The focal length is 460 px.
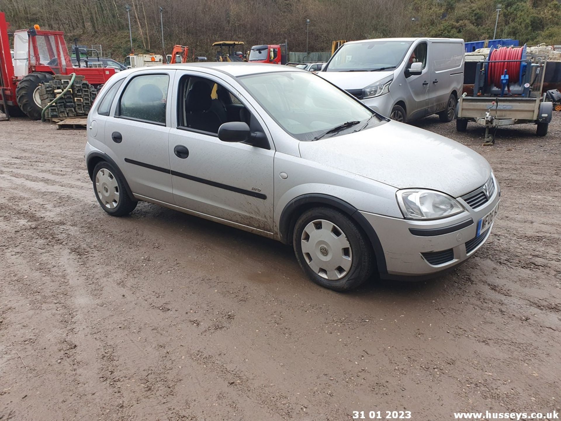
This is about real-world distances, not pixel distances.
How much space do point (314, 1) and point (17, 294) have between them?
181ft

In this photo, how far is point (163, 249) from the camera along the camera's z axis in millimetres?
4523

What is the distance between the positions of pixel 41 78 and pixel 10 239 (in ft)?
40.3

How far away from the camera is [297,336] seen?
10.0 ft

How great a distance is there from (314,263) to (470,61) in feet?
39.2

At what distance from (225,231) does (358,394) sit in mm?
2696

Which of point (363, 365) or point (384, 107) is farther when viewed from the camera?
point (384, 107)

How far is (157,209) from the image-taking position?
5727 mm

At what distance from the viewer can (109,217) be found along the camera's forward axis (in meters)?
5.46

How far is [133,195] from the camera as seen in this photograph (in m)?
5.07

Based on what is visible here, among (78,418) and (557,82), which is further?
(557,82)

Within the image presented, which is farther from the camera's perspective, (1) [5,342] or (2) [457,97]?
(2) [457,97]

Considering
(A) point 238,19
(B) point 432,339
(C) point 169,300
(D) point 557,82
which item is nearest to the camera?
(B) point 432,339

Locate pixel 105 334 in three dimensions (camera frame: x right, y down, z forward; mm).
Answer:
(-1216, 856, 3176)

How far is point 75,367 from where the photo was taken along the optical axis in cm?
283

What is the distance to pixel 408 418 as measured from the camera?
7.77 ft

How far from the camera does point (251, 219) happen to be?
3.98 meters

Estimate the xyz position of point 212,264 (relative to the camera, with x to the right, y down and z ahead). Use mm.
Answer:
(-618, 485, 4148)

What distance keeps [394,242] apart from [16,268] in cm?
341

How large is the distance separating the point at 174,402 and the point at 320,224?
1.64 m

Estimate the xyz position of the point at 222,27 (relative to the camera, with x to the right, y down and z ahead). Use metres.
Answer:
(-6.38, -20.23, 50.62)

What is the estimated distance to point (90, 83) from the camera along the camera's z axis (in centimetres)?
1731

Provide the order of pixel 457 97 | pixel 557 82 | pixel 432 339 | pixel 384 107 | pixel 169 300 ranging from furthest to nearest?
pixel 557 82 > pixel 457 97 > pixel 384 107 > pixel 169 300 > pixel 432 339
